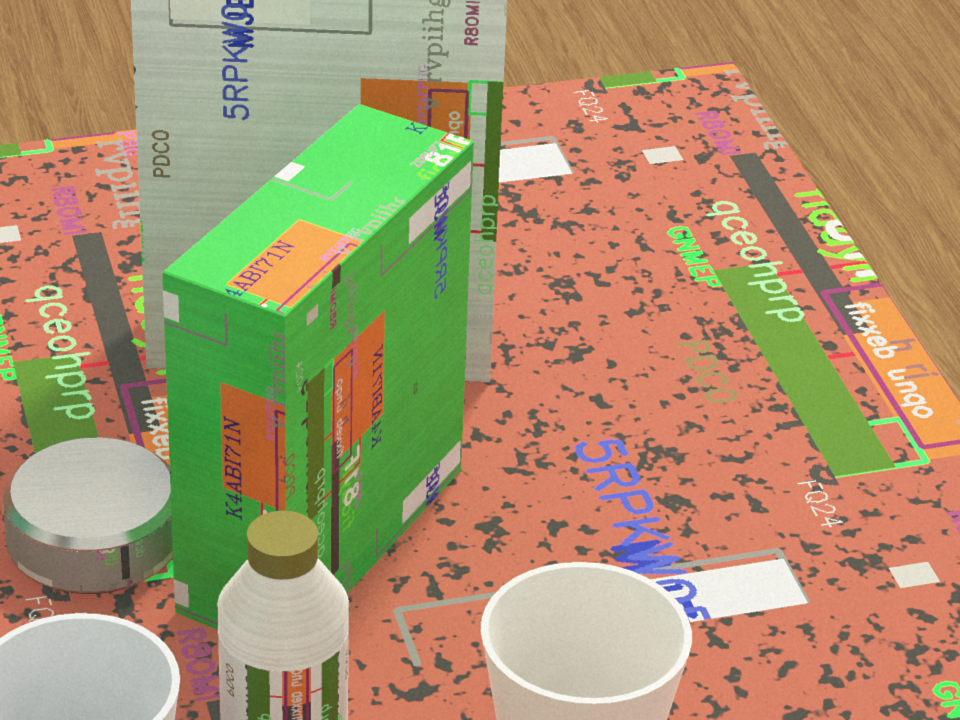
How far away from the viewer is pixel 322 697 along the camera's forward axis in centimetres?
125.1

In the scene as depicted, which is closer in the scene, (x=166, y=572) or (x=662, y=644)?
(x=662, y=644)

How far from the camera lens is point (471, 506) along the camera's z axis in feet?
4.759

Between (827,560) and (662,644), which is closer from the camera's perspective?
(662,644)

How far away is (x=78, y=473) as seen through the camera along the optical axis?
1405 mm

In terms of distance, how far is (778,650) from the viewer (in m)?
1.372

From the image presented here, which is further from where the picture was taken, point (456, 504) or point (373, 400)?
point (456, 504)

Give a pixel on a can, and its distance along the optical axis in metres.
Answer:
[89, 515], 1.380 metres

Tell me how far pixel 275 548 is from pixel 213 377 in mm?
100

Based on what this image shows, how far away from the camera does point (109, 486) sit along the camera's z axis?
1398mm

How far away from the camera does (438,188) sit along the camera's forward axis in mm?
1337

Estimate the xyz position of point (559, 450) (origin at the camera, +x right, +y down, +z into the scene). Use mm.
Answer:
(41, 47, 1490)

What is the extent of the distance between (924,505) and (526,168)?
36.3cm

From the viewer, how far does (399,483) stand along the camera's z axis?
1.407 m

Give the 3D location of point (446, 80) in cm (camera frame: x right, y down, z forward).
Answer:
(-1.6, -13.7, 142.5)

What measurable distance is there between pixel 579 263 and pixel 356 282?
1.165 ft

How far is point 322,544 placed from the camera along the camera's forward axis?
4.424ft

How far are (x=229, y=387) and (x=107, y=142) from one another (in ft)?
1.542
